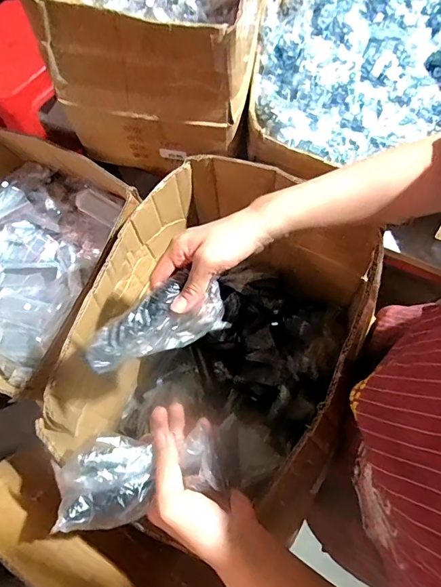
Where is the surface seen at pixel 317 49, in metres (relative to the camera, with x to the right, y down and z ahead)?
(0.132, -0.335, 0.543)

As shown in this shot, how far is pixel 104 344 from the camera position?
1.275 ft

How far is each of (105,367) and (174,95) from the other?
338 millimetres

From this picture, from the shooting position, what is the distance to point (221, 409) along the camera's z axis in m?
0.61

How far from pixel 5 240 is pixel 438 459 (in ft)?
2.38

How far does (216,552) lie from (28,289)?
0.53 meters

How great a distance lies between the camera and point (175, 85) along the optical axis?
479mm

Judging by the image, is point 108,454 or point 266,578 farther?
point 108,454

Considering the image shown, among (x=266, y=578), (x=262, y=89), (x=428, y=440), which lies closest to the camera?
(x=428, y=440)

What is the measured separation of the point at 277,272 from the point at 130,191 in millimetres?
283

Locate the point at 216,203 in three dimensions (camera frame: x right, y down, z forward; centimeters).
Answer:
(-0.6, -14.4, 62.9)

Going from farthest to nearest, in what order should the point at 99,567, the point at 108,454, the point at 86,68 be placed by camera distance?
the point at 86,68
the point at 99,567
the point at 108,454

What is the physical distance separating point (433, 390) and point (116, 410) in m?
0.55

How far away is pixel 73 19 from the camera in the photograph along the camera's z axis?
43.8 centimetres

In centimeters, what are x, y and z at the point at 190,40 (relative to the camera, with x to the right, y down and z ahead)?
(-3.3, -27.3, 42.7)

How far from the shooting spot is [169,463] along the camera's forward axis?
354 mm

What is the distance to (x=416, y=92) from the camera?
1.793 ft

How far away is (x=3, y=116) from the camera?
1.13 m

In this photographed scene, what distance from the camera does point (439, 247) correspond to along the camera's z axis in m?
0.56

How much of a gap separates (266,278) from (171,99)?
0.33m

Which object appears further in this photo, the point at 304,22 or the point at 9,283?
the point at 9,283

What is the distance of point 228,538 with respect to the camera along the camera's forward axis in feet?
1.08
